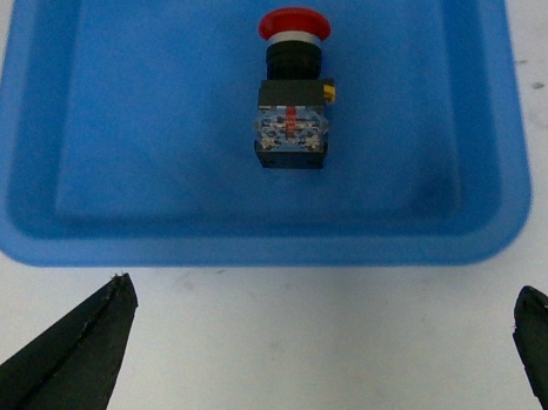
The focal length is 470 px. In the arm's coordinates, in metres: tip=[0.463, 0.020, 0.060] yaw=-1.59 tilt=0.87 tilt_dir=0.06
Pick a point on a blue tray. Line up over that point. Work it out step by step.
Blue tray: at (124, 163)
Spot straight below the gripper: (310, 321)
Offset right in the image: about -0.105 m
Offset up in the image: about 0.083 m
Image right, in the arm's axes = (cos(yaw), sin(yaw)) = (cos(-1.59), sin(-1.59)) = (-0.019, -1.000)
Image up, in the arm's axes = (-sin(yaw), cos(yaw)) = (1.000, -0.019)
Move = offset right * image right + offset up * image up = -0.105 * (-0.019, -1.000) + 0.083 * (1.000, -0.019) = (0.085, 0.103) m
New position = tip + move = (0.463, 0.020) + (0.085, 0.103) = (0.548, 0.123) m
Length of the move = sqrt(0.085^2 + 0.103^2) = 0.134 m
Lined up before moving (within 0.02 m)? 0.134 >= 0.02, so no
